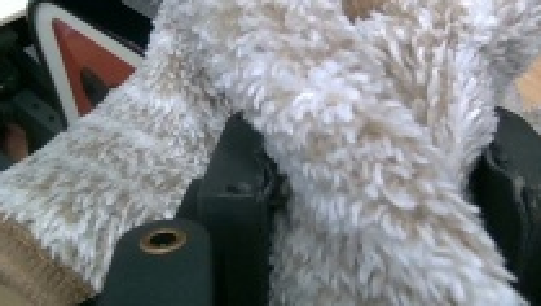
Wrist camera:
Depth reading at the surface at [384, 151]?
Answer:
approximately 2.8 inches
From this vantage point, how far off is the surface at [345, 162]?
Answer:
approximately 2.8 inches
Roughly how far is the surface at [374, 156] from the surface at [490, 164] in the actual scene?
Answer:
approximately 0.9 inches
